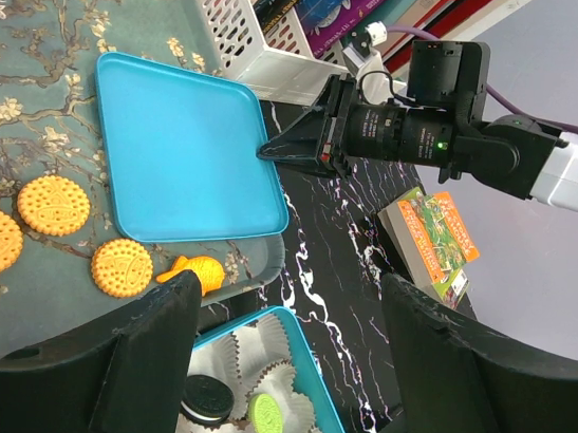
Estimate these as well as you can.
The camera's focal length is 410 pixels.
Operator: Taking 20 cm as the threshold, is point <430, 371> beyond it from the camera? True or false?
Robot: false
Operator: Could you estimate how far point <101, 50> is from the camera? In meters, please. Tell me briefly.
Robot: In camera coordinates, point <101, 50> has a depth of 0.406 m.
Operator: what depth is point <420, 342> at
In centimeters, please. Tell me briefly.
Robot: The camera sees point <420, 342> at a depth of 10.6 cm.
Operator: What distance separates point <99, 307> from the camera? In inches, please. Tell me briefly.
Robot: Seen from the camera, point <99, 307> lies at a depth of 12.6 in.
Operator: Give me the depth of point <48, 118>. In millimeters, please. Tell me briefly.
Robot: From the viewpoint of this photo, point <48, 118> is 345 mm away.
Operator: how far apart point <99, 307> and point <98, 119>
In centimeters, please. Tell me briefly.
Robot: The 3D distance between point <99, 307> and point <98, 119> comes to 16.9 cm.
